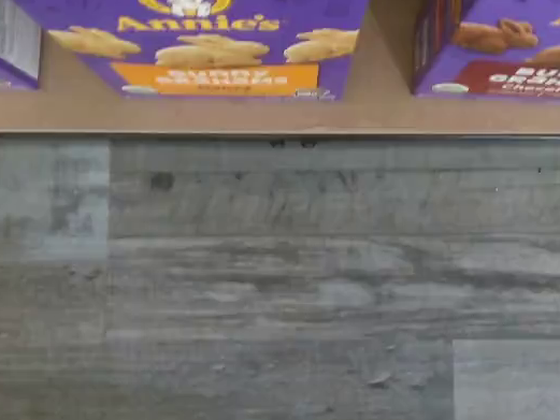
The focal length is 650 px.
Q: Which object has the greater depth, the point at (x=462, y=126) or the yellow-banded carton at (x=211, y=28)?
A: the point at (x=462, y=126)
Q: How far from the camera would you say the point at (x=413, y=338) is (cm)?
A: 46.2 cm
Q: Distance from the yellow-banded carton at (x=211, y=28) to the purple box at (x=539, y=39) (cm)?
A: 14.6 cm
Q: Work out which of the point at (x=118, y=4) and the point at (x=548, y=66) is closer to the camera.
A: the point at (x=118, y=4)
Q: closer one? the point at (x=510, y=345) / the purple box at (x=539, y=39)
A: the purple box at (x=539, y=39)
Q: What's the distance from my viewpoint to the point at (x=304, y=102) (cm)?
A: 41.1 cm
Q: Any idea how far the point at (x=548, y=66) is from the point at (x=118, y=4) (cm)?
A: 21.0 cm
